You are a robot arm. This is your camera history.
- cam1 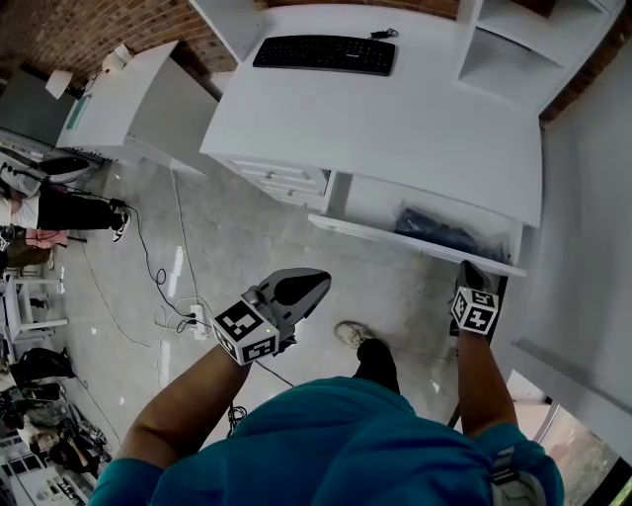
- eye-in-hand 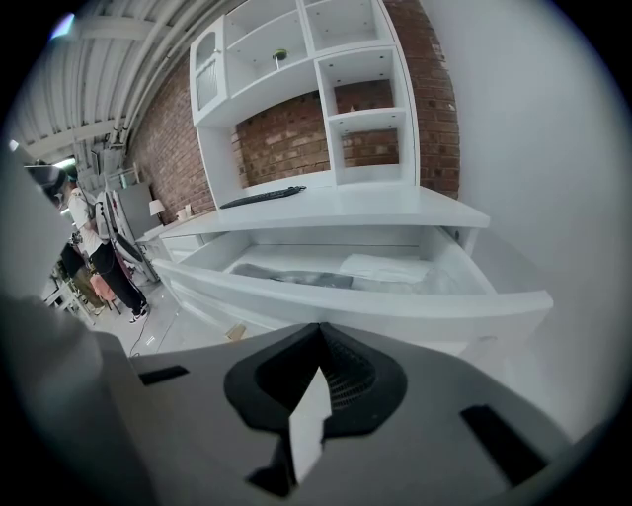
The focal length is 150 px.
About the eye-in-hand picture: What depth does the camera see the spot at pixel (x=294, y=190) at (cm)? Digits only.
61.9
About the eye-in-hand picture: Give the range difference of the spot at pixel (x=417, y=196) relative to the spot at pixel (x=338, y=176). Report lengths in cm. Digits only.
-26.1
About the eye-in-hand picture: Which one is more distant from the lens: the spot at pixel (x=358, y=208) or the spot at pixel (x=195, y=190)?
spot at pixel (x=195, y=190)
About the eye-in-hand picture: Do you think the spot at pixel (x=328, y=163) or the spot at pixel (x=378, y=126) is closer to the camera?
spot at pixel (x=378, y=126)
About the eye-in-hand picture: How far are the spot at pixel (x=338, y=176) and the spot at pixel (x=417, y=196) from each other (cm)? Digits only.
33.7
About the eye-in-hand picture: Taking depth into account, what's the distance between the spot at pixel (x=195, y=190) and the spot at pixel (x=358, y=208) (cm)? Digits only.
168.6
